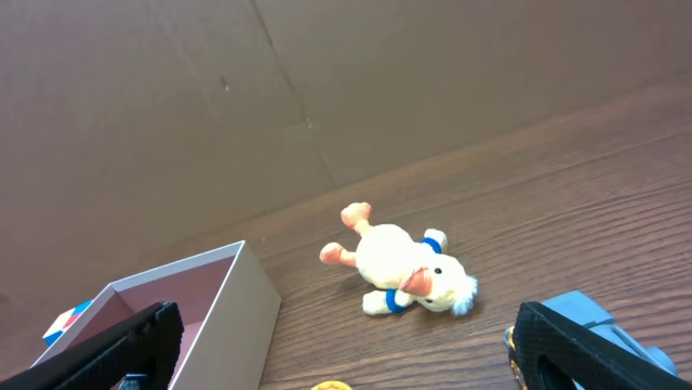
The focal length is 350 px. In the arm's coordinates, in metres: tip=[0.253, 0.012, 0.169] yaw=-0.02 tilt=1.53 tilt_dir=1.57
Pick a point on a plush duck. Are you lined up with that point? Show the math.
Plush duck: at (404, 270)
Where the gripper would land, going straight down: below the image
Offset right in the image ≈ 0.002 m
Offset up in the image ≈ 0.190 m
Image right, in the arm's axes = (cos(yaw), sin(yaw)) = (cos(-0.02), sin(-0.02)) = (1.000, -0.020)
Image up, in the arm's axes = (-sin(yaw), cos(yaw)) = (0.020, 1.000)
Move = offset right * image right + offset up * image up = 0.002 * (1.000, -0.020) + 0.190 * (0.020, 1.000) = (0.006, 0.190) m
Goal = tip + move = (0.253, 0.012) + (0.006, 0.190) = (0.259, 0.202) m
Length of the move = sqrt(0.006^2 + 0.190^2) = 0.190 m
Lined up (within 0.02 m)? 0.190 >= 0.02, so no
